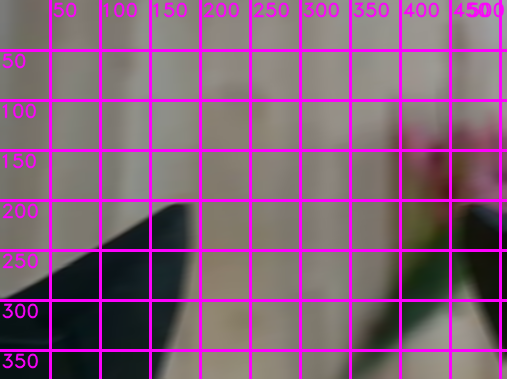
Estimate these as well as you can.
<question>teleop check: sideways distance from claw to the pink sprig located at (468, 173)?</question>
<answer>Right: 92 millimetres.</answer>
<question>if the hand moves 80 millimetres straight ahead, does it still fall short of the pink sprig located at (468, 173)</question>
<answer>Yes.</answer>
